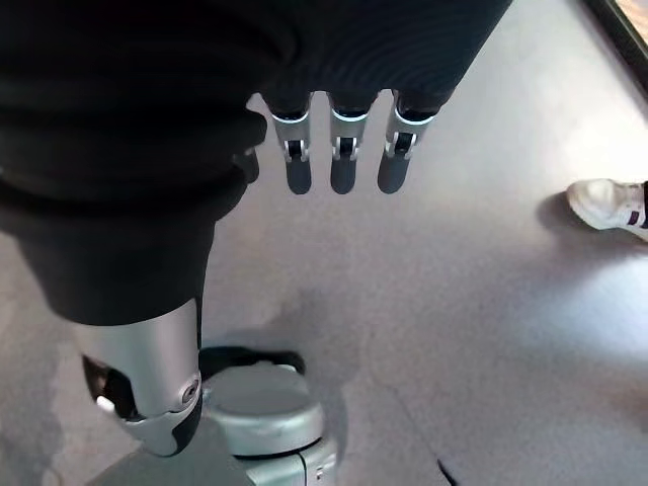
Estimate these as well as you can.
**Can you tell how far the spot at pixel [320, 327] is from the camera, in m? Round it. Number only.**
0.59

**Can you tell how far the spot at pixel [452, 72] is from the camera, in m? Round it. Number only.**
0.09

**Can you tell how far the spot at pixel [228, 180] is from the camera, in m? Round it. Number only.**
0.07

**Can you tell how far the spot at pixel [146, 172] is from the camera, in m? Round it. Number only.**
0.06

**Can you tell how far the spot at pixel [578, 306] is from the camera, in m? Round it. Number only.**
0.64

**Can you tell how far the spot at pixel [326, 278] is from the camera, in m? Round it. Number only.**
0.61

